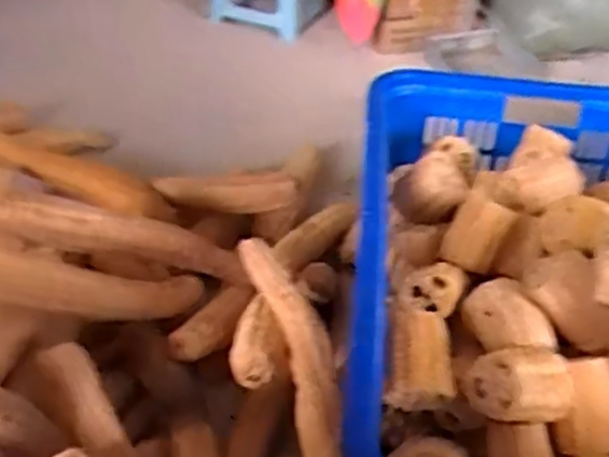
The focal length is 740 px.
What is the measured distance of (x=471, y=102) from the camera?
121.0cm

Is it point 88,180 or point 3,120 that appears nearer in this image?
point 88,180

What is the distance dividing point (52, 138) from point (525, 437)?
131.1 cm

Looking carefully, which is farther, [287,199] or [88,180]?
[88,180]

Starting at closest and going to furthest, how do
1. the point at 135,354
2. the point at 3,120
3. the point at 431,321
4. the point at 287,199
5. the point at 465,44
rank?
the point at 431,321, the point at 135,354, the point at 287,199, the point at 3,120, the point at 465,44

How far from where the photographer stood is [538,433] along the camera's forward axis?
0.733 metres

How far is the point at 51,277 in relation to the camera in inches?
37.94

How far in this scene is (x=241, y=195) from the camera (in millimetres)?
1332

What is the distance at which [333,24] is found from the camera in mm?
2285

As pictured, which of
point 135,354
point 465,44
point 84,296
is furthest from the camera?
point 465,44

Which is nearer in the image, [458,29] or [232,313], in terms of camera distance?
[232,313]

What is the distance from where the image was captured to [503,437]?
72.4 cm

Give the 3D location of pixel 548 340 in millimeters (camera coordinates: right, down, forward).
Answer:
(265, 122, 784)

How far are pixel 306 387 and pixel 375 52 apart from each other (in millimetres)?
1479

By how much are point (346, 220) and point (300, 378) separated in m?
0.469

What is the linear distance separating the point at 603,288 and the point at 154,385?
2.087 feet

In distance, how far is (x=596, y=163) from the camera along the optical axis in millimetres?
1223

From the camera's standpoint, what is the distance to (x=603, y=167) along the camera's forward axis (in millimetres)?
1231

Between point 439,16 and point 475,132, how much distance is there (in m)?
1.134

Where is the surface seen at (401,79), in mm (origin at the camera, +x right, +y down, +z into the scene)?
(160, -246, 1202)

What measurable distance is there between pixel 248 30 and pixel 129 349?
5.431 feet

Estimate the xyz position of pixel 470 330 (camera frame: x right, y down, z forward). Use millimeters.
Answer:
(191, 117, 837)

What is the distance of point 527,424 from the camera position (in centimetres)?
73.2
